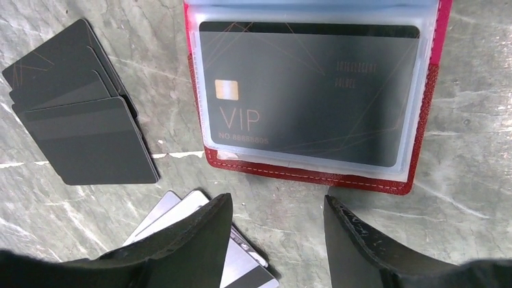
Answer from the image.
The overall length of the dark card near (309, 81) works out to 8.5 cm.
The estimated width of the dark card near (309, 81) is 5.3 cm.
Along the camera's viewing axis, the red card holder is 14.9 cm out.
